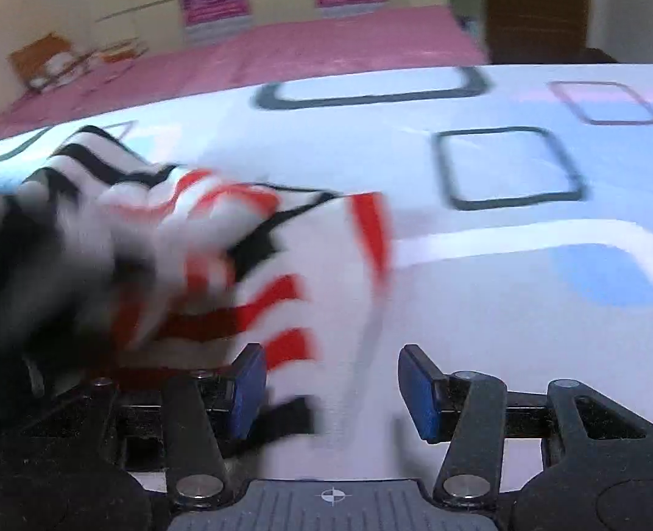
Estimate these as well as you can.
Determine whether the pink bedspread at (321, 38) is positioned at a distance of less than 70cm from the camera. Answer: nope
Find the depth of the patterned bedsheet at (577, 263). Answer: The camera is separated from the patterned bedsheet at (577, 263) by 23.4cm.
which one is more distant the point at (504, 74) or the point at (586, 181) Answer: Of the point at (504, 74) and the point at (586, 181), the one farther from the camera is the point at (504, 74).
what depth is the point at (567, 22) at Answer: Relative to the camera, the point at (567, 22) sits at a depth of 250.1cm.
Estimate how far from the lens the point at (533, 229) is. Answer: Relative to the camera, the point at (533, 229) sits at a depth of 26.0cm.
